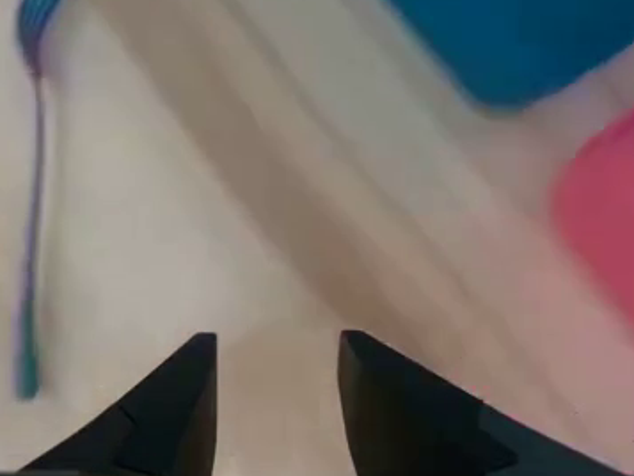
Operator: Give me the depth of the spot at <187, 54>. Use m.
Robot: about 0.253 meters
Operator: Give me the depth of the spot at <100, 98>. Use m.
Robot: about 0.251 meters
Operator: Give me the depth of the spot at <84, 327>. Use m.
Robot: about 0.238 meters
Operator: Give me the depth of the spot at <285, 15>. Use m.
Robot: about 0.254 meters
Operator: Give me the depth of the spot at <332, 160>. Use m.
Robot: about 0.246 meters
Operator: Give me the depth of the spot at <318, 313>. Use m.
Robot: about 0.239 meters
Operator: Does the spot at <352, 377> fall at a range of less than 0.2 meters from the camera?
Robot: yes
